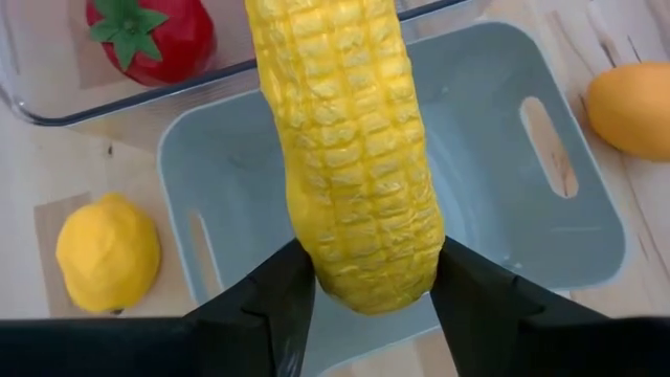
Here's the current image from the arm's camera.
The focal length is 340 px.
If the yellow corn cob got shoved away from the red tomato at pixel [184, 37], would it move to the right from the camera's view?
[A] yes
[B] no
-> A
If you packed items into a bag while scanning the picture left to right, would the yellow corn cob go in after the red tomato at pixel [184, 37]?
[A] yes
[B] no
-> A
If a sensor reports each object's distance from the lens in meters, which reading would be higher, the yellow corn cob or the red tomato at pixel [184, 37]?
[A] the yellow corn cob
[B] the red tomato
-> B
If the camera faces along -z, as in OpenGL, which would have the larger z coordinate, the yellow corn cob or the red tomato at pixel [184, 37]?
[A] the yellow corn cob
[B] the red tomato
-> A
